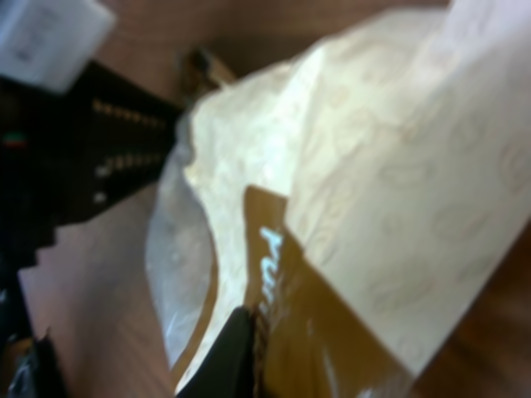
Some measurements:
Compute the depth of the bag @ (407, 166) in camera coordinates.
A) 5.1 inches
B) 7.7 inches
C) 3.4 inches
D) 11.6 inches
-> A)
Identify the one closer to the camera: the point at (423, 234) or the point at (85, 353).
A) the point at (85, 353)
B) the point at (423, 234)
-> B)
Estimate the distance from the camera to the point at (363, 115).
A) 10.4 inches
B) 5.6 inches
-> B)
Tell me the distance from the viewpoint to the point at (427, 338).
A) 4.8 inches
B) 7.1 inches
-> A)
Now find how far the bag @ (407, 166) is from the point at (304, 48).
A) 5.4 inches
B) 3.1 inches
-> B)
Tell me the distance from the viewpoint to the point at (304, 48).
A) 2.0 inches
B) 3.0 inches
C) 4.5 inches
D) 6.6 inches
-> D)
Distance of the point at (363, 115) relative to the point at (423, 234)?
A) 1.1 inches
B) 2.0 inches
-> B)
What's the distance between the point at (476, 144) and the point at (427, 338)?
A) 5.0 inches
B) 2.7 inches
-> B)
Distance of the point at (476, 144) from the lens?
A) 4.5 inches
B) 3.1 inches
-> A)
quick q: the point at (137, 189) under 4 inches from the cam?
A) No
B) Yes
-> A)
